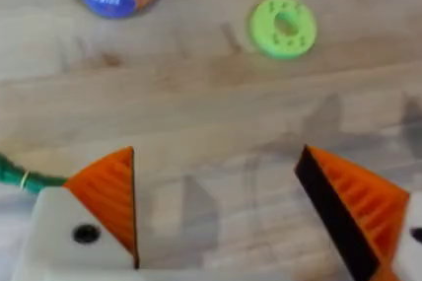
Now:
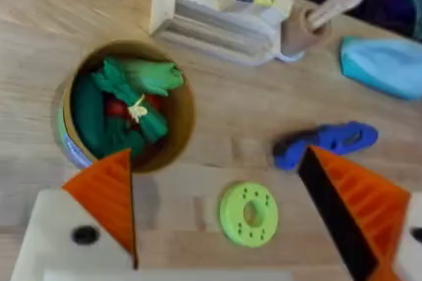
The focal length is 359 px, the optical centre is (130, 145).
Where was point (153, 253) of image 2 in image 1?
[193, 80]
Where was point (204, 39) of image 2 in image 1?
out of view
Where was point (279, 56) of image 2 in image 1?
out of view
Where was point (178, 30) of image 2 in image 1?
out of view
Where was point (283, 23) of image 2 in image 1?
out of view
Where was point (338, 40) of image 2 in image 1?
out of view
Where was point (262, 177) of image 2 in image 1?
out of view
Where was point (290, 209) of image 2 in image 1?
[328, 19]
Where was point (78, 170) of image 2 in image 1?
[102, 19]
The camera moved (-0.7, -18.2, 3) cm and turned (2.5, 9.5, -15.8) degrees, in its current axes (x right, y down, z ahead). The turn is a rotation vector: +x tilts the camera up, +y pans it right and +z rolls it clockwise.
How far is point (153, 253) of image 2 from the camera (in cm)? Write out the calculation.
Match in image 1: (193, 80)
Lens distortion: small
Corrected for the turn = (193, 80) rotated by (-2.5, -9.5, 15.8) degrees = (146, 108)
Disparity in y = 108 - 253 = -145 px
Pixels from centre = 108 - 145 = -37 px
Depth = (focal length * move down - pixels from centre * move ahead) / disparity = (359 * (-18.2) - (-37) * 3) / (-145) = (-6533.8 - (-111)) / (-145) = -6422.8 / (-145) = 44.3 cm
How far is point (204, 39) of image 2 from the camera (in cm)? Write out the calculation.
Match in image 1: out of view, so can't triangulate
Estimated depth ~ 50.8 cm
